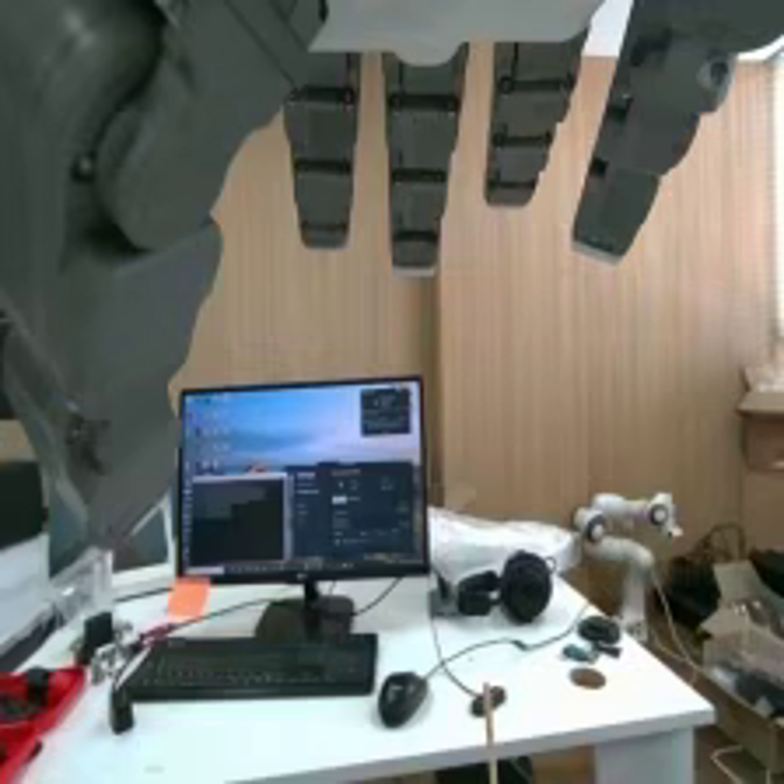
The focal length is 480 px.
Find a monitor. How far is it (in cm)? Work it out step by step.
Position in the image: (292, 484)
Edge pixels: (181, 497), (426, 489)
Size in the image = √((426 − 181)² + (497 − 489)²) = 245 px
Real size ≈ 52.5 cm
Distance from the camera = focal length × real size / size in the image = 480 × 52.5 / 245 = 102.9 cm
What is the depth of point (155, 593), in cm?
120.8
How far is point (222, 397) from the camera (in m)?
1.05
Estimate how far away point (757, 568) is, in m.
2.20
